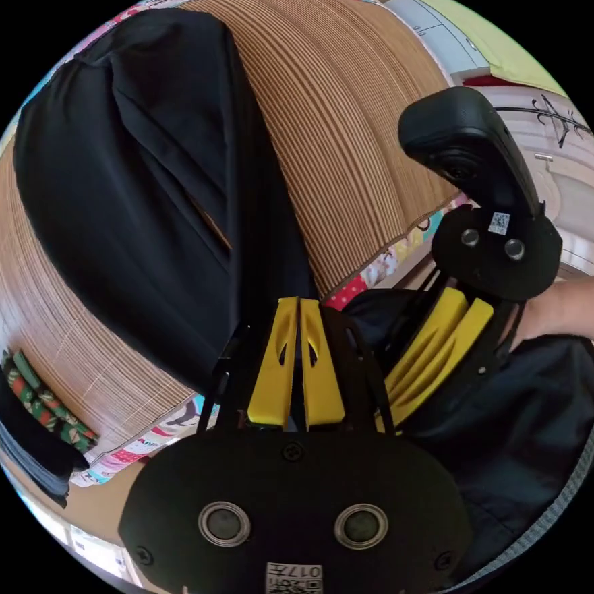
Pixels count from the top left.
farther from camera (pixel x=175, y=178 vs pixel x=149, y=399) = Pixel x=149, y=399.
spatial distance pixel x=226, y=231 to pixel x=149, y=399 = 0.358 meters.
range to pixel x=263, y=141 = 0.224 meters.
